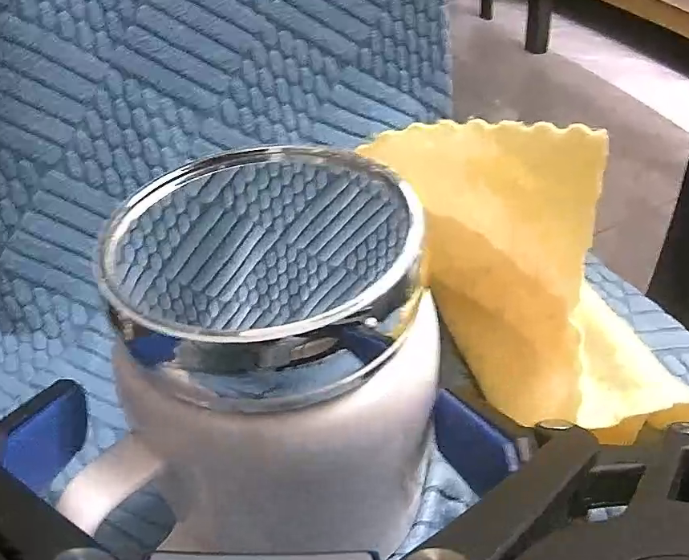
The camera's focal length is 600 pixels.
Of the surface at (x=644, y=106) and the surface at (x=72, y=277), the one with the larger depth is the surface at (x=644, y=106).
From the surface at (x=38, y=248) to the surface at (x=533, y=192) it is 0.23 metres.
The surface at (x=19, y=357) is at a depth of 0.27 metres.
From the surface at (x=72, y=277) to the surface at (x=644, y=106) it is 1.48 metres.
The depth of the surface at (x=38, y=248) exceeds that of the surface at (x=548, y=333) by 0.07 metres.
Relative to the camera, the surface at (x=533, y=192) sits at a depth of 0.19 metres.
